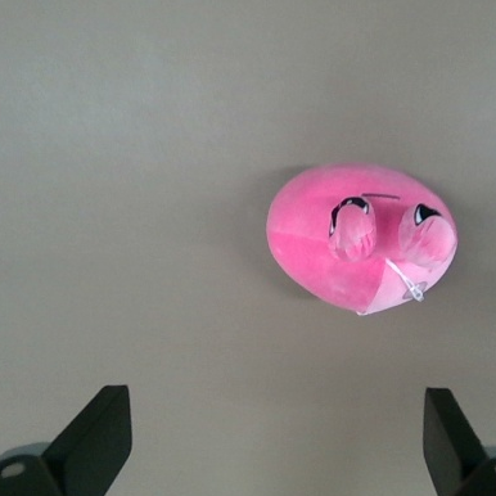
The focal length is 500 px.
Vertical offset of the pink toy @ (360, 233) w.r.t. gripper axis, gripper frame. In millimeters, please. Answer in a sentence.
Relative to where the jaws point in the wrist view, the pink toy @ (360, 233) is 37 millimetres up.
Horizontal alignment with the pink toy @ (360, 233) requires moving which way, left or right? Tell me briefly.
The pink toy @ (360, 233) is positioned to the gripper's right.
how far in front of the tool tip is the pink toy @ (360, 233), along the approach
In millimeters, please. Answer in a sentence.
The approach depth from the fingertips to the pink toy @ (360, 233) is about 253 millimetres.
